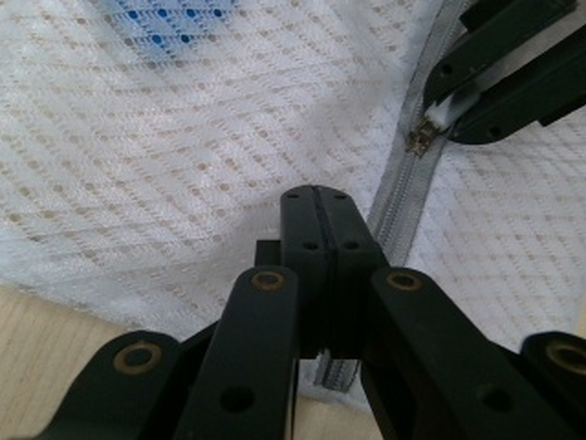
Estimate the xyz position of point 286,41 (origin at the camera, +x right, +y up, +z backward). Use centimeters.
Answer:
(-0.2, 5.2, -11.5)

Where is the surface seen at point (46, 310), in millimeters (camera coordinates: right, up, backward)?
(-62, -23, -98)

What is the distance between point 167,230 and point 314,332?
5.4 centimetres

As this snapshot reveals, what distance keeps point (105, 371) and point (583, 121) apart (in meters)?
0.156

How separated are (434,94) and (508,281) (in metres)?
0.062

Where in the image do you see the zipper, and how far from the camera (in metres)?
(409, 197), 0.119 metres

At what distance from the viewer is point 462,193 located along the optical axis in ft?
0.403

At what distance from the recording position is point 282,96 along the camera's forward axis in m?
0.113

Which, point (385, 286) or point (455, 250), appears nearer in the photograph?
point (385, 286)

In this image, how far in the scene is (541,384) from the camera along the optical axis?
0.047 metres

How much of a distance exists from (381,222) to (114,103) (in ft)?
0.263

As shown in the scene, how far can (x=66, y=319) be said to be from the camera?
0.098 meters

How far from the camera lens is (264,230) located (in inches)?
4.30

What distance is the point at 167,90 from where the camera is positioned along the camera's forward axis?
107 millimetres

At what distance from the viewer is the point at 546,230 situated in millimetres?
128

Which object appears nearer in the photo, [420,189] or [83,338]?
[83,338]

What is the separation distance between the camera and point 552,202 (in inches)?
5.08

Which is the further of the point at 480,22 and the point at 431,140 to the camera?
the point at 431,140
